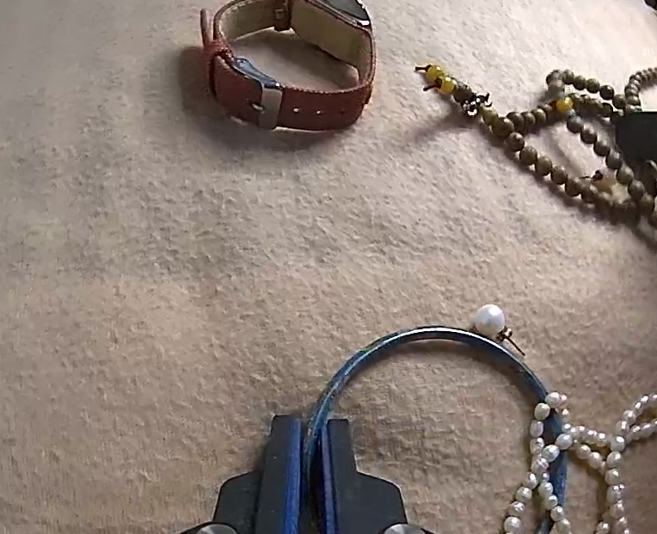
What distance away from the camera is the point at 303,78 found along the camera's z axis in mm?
174

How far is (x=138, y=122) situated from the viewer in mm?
155

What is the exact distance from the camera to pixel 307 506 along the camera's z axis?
114 mm

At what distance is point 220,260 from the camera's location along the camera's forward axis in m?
0.138

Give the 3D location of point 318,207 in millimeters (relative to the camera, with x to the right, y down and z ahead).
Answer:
(-3, -17, 151)

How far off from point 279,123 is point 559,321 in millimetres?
104

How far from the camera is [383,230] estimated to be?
5.96 inches

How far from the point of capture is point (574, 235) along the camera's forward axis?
0.164 m

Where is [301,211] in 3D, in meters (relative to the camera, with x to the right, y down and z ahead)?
(-0.008, -0.016, 0.149)

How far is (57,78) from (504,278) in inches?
6.33

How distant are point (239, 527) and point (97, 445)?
0.050 meters

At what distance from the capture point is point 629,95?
207mm

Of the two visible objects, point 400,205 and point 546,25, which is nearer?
point 400,205

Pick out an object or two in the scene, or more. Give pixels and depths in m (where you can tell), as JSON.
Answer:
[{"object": "red-strapped watch", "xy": [291, 53], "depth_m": 0.180}, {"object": "pearl strand", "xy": [613, 455]}, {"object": "thin blue bangle", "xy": [441, 335]}]

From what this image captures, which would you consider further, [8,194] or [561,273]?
[561,273]

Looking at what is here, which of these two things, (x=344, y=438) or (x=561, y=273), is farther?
(x=561, y=273)

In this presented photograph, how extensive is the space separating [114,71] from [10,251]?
0.240ft

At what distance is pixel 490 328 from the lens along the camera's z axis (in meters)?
0.140
